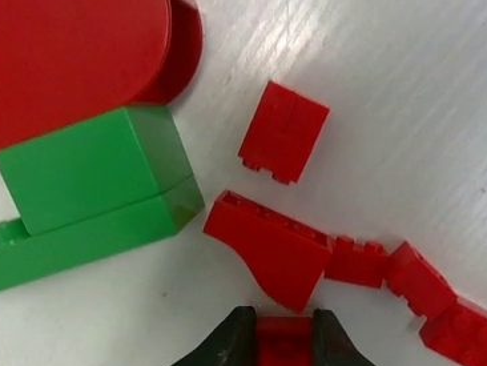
depth of the green brick located at (x=120, y=157):
4 inches
